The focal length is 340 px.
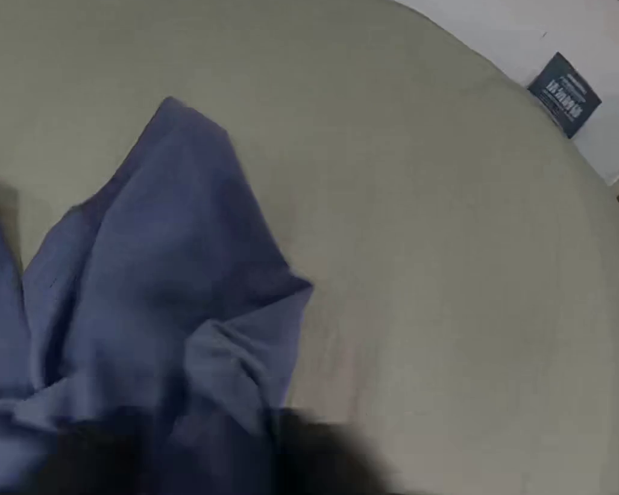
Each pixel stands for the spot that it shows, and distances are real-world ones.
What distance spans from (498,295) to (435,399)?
10.5 cm

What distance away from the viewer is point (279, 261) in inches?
6.67

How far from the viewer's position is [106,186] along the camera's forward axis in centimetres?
14.1

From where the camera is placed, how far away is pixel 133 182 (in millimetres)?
143

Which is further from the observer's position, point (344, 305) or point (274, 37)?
point (274, 37)

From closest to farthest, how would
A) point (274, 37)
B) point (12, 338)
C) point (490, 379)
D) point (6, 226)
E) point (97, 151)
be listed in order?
point (12, 338) → point (6, 226) → point (97, 151) → point (490, 379) → point (274, 37)

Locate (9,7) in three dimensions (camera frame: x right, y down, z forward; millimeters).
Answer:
(-261, -244, 183)

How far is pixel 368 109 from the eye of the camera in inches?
10.77

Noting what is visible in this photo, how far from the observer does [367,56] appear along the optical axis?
0.33 m

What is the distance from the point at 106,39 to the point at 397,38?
1.141ft

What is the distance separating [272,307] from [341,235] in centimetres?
6.9

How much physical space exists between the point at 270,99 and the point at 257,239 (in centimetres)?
12.2

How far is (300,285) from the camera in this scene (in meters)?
0.17

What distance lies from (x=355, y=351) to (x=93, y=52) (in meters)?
0.27

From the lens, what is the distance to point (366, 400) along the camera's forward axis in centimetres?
16.6

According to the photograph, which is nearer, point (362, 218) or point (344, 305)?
point (344, 305)

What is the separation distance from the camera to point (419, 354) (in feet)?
0.63

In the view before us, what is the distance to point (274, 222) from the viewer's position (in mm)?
186

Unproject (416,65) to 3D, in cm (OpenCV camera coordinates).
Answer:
(13.8, -21.0, 36.7)

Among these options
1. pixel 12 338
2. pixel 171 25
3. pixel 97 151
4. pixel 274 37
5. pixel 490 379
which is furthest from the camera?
pixel 274 37

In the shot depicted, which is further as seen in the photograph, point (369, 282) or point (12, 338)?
point (369, 282)

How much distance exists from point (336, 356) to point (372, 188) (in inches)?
4.51

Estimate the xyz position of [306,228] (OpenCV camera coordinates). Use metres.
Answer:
(-0.002, -0.011, 0.193)
